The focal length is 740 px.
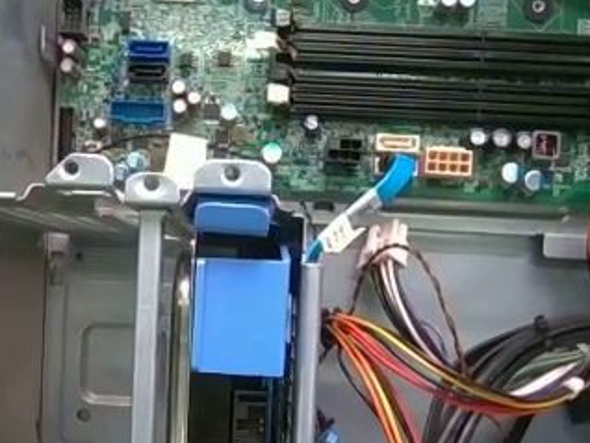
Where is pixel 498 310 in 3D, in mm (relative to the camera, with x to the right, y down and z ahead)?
(87, 39, 325)

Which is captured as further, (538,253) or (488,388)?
(538,253)

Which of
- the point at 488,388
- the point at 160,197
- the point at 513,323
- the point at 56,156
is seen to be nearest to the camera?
the point at 160,197

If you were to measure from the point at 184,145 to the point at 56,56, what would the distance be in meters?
0.08

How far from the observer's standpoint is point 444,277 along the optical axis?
0.32 metres

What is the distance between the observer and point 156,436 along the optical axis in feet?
0.55

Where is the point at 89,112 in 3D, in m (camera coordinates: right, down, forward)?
(-0.086, -0.046, 0.307)

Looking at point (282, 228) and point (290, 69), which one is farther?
point (290, 69)

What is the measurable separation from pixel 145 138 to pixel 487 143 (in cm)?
14.1

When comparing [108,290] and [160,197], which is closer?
[160,197]

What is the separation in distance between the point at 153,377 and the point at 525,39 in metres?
0.23

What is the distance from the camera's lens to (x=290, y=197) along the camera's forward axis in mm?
315

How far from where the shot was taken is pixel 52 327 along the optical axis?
31.4 cm

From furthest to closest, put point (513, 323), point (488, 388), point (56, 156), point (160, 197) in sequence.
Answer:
1. point (513, 323)
2. point (56, 156)
3. point (488, 388)
4. point (160, 197)

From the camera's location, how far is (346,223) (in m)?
0.26

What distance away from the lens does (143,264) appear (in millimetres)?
169

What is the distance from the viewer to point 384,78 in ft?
1.03

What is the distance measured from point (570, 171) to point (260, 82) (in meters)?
0.13

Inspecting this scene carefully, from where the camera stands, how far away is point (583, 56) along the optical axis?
319 mm

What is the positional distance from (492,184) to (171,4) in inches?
6.04

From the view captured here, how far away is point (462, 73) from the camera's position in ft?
1.04

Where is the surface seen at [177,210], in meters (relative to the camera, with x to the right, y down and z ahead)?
(-0.027, -0.002, 0.168)

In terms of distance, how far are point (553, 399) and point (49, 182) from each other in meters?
0.19
